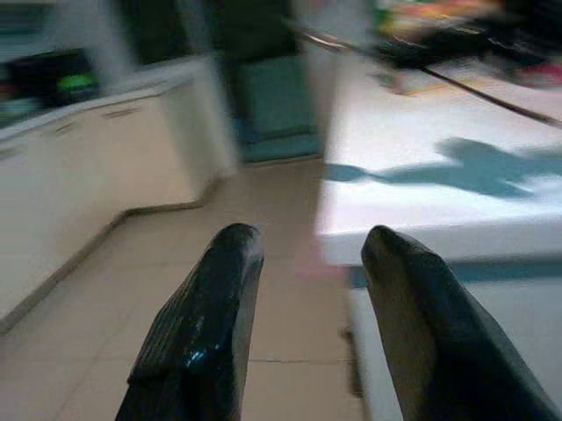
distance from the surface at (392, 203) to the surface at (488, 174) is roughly 9.8 cm
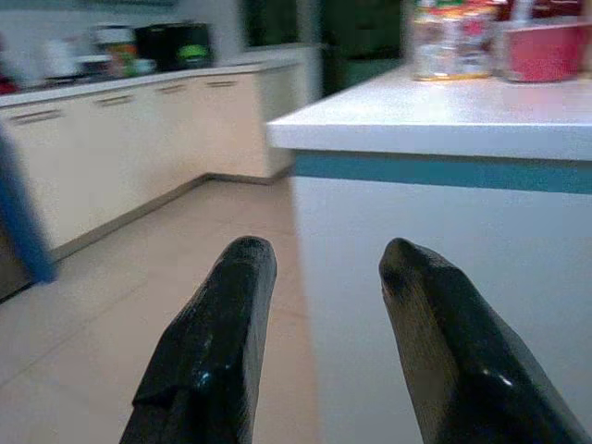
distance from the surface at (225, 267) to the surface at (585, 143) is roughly 38.0 cm
